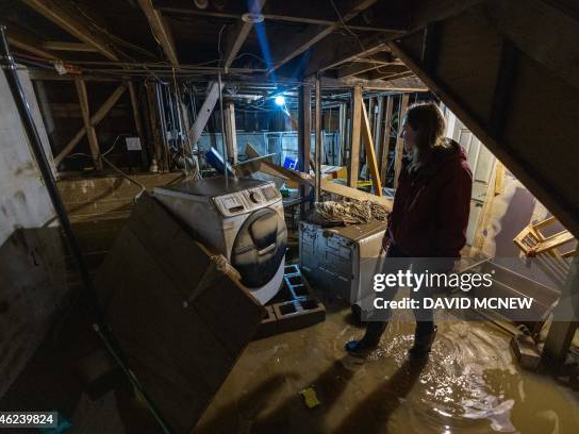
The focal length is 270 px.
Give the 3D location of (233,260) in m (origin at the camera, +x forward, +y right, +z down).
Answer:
(1.88, -0.38, 0.30)

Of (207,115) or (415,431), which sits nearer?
(415,431)

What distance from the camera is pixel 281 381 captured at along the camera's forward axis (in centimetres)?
183

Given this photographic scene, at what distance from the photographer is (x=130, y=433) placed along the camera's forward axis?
5.07 feet

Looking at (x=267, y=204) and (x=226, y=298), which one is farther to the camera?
(x=267, y=204)

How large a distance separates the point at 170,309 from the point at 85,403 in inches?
33.7

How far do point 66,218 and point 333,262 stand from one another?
1.96 metres

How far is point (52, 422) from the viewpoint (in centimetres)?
154

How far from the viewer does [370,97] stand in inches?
236

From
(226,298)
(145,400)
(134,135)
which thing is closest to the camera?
(226,298)

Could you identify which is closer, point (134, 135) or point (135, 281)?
point (135, 281)

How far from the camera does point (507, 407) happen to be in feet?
5.14

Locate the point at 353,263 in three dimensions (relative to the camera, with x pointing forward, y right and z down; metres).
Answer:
(2.35, 0.57, 0.41)

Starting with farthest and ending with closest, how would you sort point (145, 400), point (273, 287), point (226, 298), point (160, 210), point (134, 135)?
1. point (134, 135)
2. point (273, 287)
3. point (160, 210)
4. point (145, 400)
5. point (226, 298)

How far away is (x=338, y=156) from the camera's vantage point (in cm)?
825

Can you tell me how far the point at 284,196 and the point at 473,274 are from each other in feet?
10.2

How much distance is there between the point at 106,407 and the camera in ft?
5.54

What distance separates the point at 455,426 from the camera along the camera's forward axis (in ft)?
4.90

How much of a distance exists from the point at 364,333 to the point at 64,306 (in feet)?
8.81

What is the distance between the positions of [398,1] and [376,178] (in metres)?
2.64

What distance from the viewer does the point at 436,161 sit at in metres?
1.46

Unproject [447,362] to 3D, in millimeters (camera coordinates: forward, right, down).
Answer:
(1896, 1144, 1047)

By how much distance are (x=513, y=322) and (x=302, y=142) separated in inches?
105
